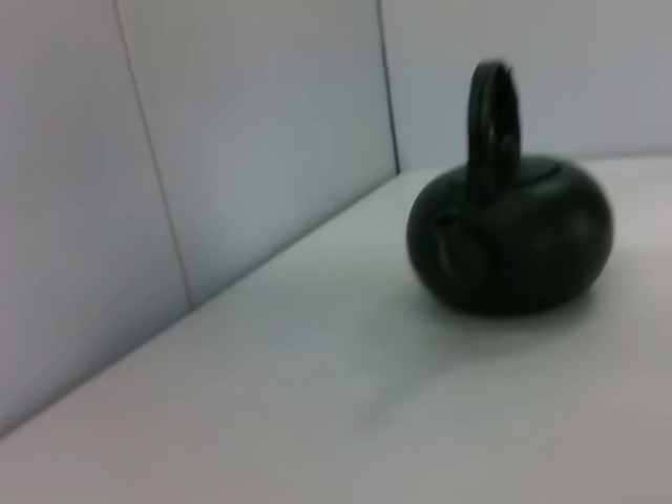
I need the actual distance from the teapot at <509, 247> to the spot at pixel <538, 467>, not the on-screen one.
138 millimetres.
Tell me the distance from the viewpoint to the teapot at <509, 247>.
380 millimetres.
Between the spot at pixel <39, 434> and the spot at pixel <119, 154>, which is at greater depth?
The spot at pixel <119, 154>.
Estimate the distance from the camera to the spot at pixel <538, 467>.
286 millimetres.
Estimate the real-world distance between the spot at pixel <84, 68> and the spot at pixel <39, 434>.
243 millimetres.
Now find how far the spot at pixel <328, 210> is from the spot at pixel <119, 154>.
291 millimetres.
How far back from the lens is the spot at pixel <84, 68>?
444 millimetres.
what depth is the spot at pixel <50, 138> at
426 millimetres.
